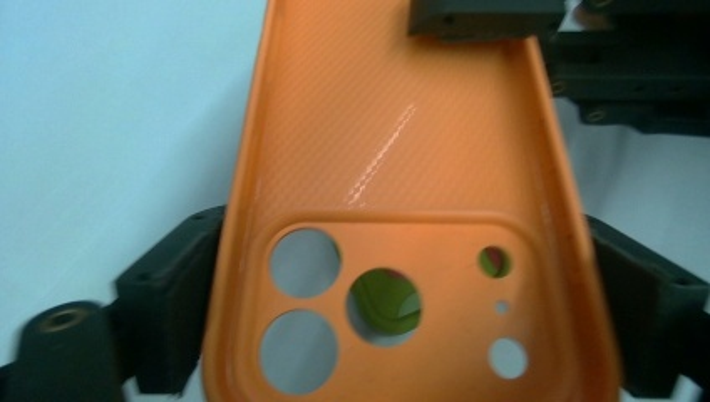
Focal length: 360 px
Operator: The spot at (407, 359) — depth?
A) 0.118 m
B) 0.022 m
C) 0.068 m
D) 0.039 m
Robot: C) 0.068 m
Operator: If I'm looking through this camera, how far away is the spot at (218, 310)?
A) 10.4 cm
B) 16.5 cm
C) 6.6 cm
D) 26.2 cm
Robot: C) 6.6 cm
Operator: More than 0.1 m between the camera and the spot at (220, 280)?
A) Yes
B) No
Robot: B) No
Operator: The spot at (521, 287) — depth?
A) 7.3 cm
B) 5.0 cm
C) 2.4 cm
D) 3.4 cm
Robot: A) 7.3 cm
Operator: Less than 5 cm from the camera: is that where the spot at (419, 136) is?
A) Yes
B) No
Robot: B) No
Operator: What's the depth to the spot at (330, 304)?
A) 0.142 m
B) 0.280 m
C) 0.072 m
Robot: C) 0.072 m
